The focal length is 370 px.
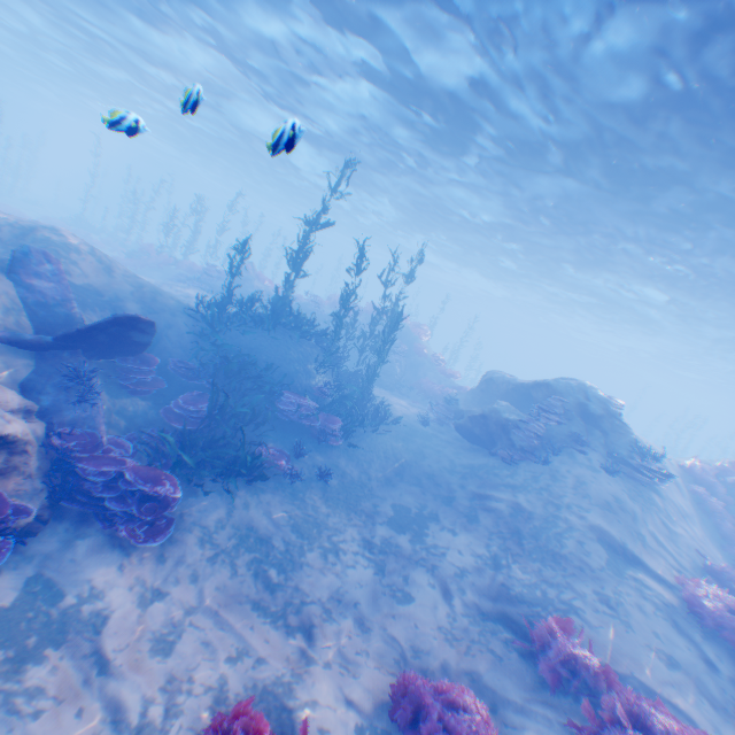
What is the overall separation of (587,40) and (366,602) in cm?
1471

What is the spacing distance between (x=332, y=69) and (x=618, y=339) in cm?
4800

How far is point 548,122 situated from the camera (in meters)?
13.2

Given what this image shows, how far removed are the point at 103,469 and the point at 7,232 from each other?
27.6 ft

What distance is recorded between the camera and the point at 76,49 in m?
26.6

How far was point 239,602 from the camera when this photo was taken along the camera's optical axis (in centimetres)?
694

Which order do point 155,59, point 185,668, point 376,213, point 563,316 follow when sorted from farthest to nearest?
point 563,316, point 376,213, point 155,59, point 185,668

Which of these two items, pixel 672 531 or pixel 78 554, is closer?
pixel 78 554

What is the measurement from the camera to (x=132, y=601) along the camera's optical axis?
6.13 m

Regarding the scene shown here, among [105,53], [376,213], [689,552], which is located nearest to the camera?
[689,552]

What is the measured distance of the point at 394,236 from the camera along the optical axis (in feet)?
143

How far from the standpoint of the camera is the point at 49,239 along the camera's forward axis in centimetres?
1071

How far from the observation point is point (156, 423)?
9406 millimetres

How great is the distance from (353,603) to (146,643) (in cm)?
370

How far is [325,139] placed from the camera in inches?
923

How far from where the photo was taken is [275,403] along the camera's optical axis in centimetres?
1162

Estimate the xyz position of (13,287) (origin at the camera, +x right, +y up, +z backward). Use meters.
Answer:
(-7.47, 1.68, -7.75)

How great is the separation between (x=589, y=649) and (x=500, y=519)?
3.57m

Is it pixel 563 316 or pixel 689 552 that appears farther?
pixel 563 316

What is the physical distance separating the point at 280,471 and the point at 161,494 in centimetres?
352

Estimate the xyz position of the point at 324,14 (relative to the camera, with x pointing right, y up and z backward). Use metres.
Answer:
(-1.48, 12.13, -12.62)

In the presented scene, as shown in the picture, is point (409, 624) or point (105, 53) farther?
point (105, 53)

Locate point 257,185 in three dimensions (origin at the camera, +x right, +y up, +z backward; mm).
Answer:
(-14474, 24023, -48500)
